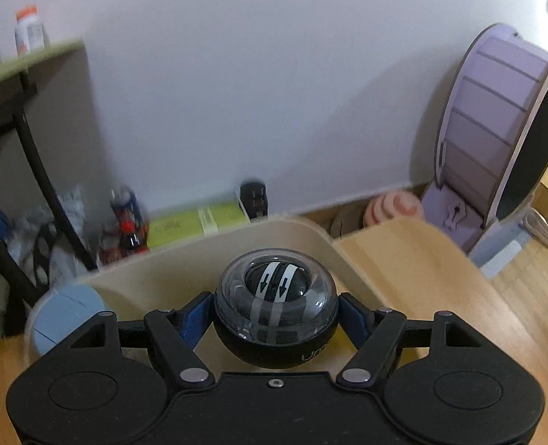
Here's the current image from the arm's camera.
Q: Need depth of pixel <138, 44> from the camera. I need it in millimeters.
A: about 436 millimetres
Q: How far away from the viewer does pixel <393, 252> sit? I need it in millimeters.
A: about 244 millimetres
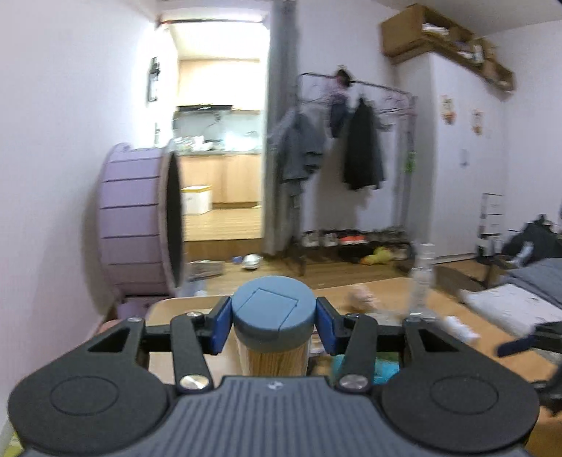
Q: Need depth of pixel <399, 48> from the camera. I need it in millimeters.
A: about 1893 millimetres
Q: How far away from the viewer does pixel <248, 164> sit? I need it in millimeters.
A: about 3566 millimetres
